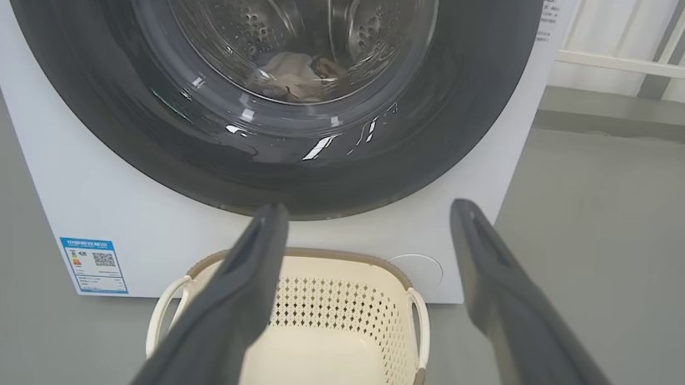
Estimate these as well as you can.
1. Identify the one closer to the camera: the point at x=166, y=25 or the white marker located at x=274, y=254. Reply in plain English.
I can't spot any white marker.
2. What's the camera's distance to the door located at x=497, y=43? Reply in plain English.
It's 348 mm away.
